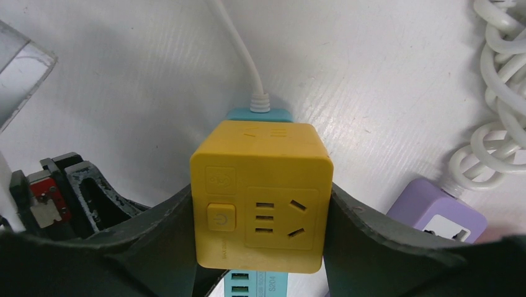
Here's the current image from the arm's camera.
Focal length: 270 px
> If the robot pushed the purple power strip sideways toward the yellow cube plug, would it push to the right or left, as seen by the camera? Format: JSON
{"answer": "left"}
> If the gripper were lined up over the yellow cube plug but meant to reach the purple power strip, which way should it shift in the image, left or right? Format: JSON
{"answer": "right"}
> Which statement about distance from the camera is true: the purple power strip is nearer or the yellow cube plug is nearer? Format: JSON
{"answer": "the yellow cube plug is nearer"}
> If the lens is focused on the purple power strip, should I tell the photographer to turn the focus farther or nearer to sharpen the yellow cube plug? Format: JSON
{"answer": "nearer"}
